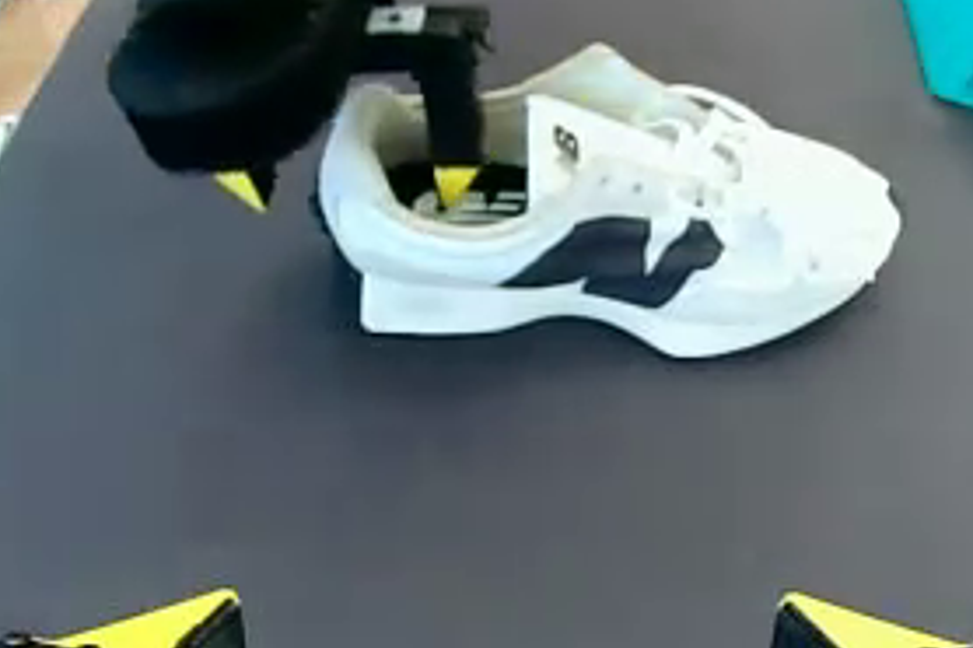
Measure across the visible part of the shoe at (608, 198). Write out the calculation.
True size ≈ 12.5 cm
Endpoints: (599, 321), (620, 56)
Apparent size = √((620 - 599)² + (321 - 56)²) = 266 px
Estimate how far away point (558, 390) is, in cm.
35.9
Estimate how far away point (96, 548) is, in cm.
32.3
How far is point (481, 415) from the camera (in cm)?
35.5
